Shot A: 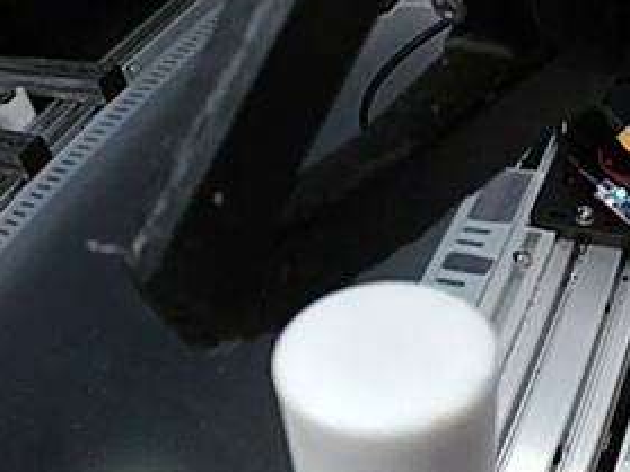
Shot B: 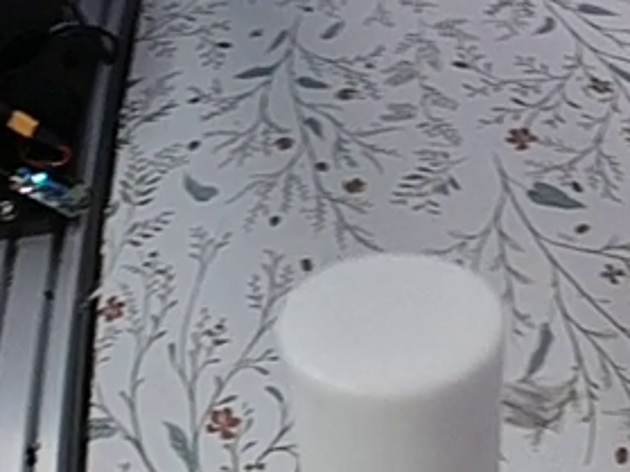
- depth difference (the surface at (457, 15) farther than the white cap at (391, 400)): 48 centimetres
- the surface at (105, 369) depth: 37 centimetres
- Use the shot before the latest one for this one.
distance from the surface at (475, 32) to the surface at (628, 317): 34 centimetres
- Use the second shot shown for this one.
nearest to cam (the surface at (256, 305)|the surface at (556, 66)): the surface at (256, 305)
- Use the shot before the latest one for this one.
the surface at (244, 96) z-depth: 6 centimetres
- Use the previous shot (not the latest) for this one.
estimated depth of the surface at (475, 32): 10 centimetres
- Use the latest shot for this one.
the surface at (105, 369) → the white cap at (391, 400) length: 34 centimetres
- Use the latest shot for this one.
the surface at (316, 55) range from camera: 52 centimetres
